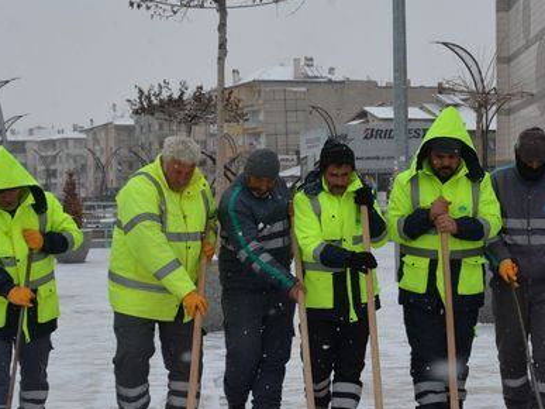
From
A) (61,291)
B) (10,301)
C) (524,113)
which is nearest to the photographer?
(10,301)

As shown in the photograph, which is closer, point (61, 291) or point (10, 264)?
point (10, 264)

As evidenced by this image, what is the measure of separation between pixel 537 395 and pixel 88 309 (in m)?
8.22

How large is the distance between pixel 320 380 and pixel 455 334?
82 centimetres

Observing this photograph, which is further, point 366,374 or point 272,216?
point 366,374

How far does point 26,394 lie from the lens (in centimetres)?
594

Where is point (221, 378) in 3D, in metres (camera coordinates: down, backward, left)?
(1.25, -7.86, 0.36)

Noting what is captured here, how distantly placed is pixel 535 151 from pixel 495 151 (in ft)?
211

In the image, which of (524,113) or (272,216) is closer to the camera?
(272,216)

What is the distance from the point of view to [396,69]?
14.1 meters

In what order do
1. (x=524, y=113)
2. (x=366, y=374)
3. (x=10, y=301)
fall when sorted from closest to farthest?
(x=10, y=301) → (x=366, y=374) → (x=524, y=113)

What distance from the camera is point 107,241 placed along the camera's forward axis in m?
31.2

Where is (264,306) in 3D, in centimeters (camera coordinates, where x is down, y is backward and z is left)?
(57, -610, 5)

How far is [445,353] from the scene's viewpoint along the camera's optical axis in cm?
573

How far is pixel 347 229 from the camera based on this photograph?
230 inches

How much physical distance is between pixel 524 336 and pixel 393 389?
1.83m

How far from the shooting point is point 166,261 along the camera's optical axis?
5532mm

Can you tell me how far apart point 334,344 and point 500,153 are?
193 ft

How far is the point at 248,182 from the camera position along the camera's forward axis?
592 centimetres

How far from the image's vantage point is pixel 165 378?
7.92 metres

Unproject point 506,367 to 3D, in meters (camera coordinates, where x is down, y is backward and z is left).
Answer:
(0.91, -6.04, -1.30)

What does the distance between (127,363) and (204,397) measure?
1529 millimetres

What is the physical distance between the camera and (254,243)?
5.82 m
